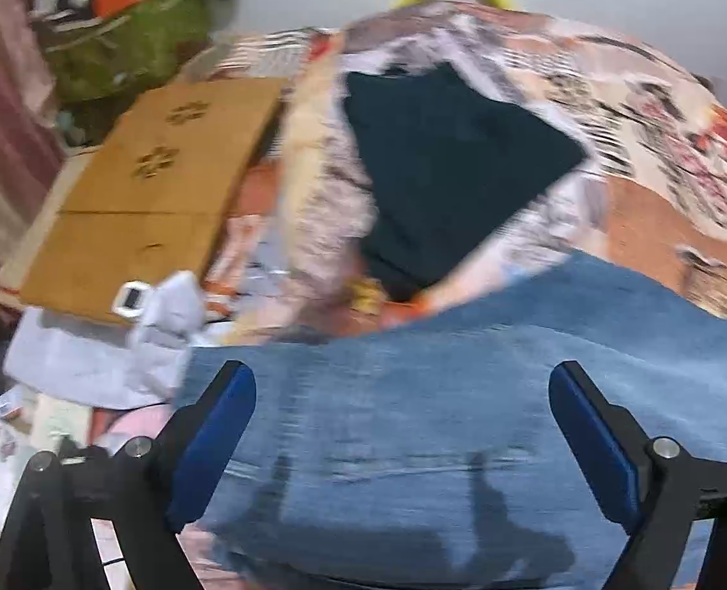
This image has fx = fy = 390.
Prompt: Work out how far point <354, 177> is from the camera's viewpoint.
1: 29.4 centimeters
2: 45.2 centimeters
Response: 2

Prompt: Depth of point <431, 178> from the viewer?
1: 131.3 centimeters
2: 75.2 centimeters
3: 43.1 centimeters
Response: 3

Prompt: Between point <431, 178> and point <682, 407>, how far is it?
1: 10.0 centimeters
2: 34.9 centimeters
3: 23.0 centimeters
4: 15.2 centimeters
Response: 2

